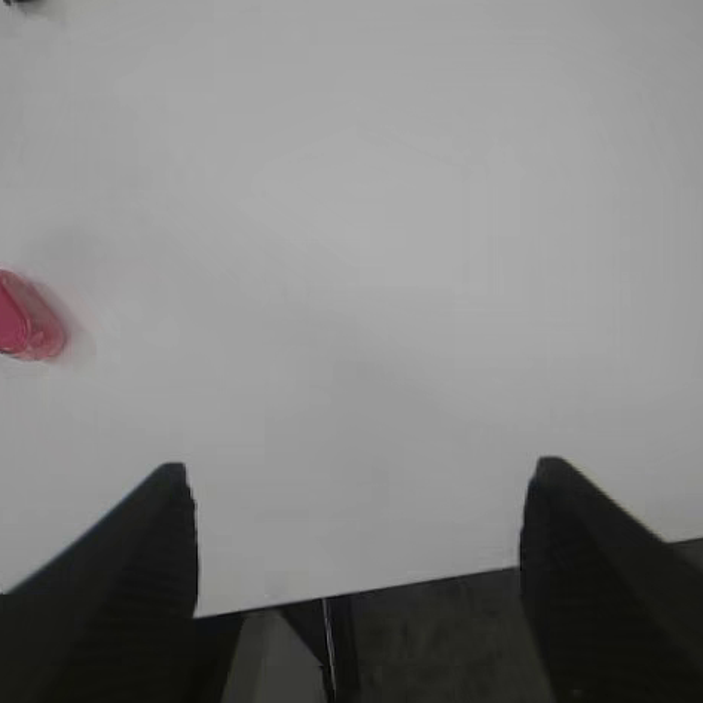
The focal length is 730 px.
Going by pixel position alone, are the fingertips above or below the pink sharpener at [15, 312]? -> Below
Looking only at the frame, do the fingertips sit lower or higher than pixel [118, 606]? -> Higher
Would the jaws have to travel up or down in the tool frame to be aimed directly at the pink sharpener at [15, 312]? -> Down
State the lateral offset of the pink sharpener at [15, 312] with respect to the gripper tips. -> Left by 0.132m
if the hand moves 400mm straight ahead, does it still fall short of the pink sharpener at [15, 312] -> No
